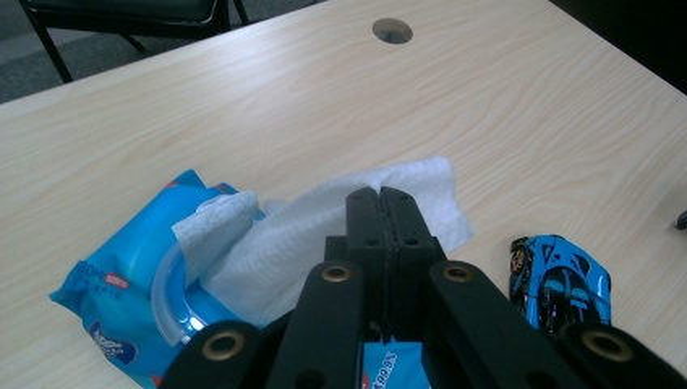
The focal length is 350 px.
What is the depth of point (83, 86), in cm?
33.1
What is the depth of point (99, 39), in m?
1.266
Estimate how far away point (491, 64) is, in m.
0.410
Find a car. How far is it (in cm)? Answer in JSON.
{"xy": [559, 292], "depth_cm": 25.3}
